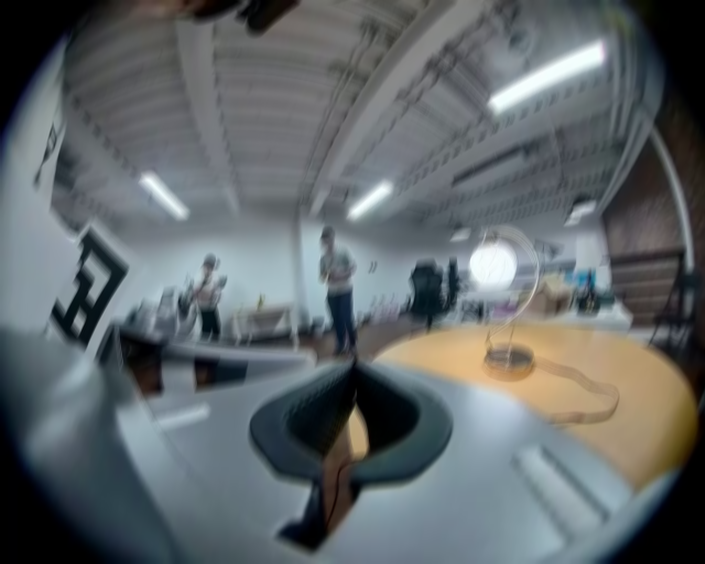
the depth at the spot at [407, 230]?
4.88 meters
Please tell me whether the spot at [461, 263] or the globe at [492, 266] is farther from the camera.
the spot at [461, 263]
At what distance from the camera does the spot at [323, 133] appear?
1.75 meters
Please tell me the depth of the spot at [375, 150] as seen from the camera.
2.17 meters
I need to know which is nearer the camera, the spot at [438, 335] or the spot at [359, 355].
the spot at [438, 335]
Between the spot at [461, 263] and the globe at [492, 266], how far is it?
6.50 meters
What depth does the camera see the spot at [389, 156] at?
2.33 meters
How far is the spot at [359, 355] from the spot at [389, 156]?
3.11 meters
